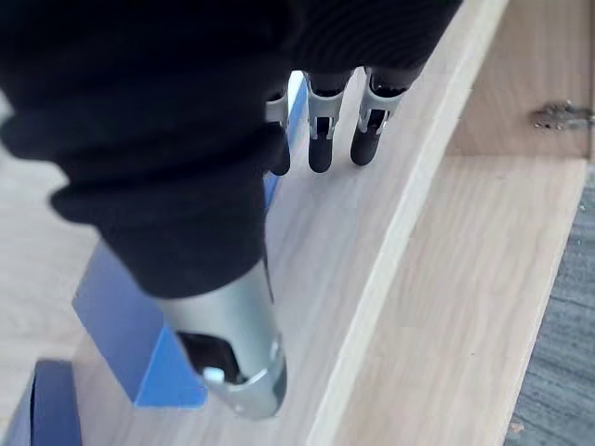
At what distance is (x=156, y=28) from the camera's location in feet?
0.126

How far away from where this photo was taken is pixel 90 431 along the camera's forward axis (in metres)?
0.248

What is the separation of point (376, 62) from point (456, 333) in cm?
39.0

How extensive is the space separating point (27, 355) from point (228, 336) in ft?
1.380

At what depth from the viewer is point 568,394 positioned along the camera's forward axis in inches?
14.07

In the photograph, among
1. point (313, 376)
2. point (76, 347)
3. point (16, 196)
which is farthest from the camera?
point (76, 347)

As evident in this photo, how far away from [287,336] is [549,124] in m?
0.397

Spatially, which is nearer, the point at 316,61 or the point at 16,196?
the point at 316,61

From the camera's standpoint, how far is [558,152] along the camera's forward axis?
1.186ft

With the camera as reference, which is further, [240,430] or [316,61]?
[240,430]

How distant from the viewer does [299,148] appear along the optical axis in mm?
195

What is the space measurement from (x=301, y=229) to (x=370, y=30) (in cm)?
11.5

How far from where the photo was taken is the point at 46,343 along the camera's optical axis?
34.3 centimetres

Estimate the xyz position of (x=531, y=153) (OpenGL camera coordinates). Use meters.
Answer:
(0.330, 0.108, -0.384)

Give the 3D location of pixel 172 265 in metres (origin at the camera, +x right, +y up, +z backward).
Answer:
(-0.022, -0.006, -0.053)

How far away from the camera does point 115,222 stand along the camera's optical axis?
46mm

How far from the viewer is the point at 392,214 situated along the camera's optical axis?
14.2 centimetres

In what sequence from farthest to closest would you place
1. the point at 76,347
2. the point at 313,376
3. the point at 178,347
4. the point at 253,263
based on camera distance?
1. the point at 76,347
2. the point at 178,347
3. the point at 313,376
4. the point at 253,263

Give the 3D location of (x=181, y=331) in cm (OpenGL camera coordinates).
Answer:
(-2.3, -2.1, -6.1)

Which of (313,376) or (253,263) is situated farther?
(313,376)

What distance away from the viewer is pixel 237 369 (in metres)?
0.066

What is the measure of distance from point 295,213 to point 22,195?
0.325 m

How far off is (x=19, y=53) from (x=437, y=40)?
83 mm
